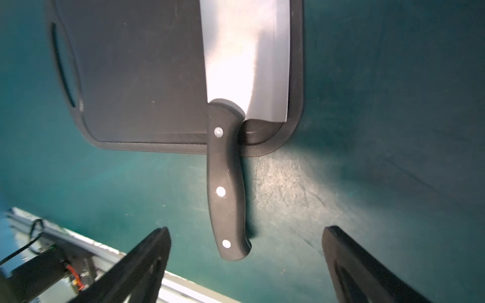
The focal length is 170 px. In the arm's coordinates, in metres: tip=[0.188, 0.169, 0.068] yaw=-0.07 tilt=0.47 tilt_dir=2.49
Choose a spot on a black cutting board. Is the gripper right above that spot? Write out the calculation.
Black cutting board: at (144, 78)
Going straight down, the gripper lands at: (270, 194)
Gap right in the image: about -0.135 m
Gap up in the image: about 0.098 m
Image right, in the arm's axes = (cos(yaw), sin(yaw)) = (cos(-0.07), sin(-0.07)) = (0.998, -0.070)
Image up, in the arm's axes = (-sin(yaw), cos(yaw)) = (0.070, 0.998)
Move = gap right * image right + gap up * image up = -0.135 * (0.998, -0.070) + 0.098 * (0.070, 0.998) = (-0.128, 0.107) m
Target = tip + move = (0.188, 0.169) + (-0.128, 0.107) = (0.060, 0.276) m
Distance to move = sqrt((-0.128)^2 + 0.107^2) = 0.167 m
Lined up (within 0.02 m)? 0.167 >= 0.02, so no
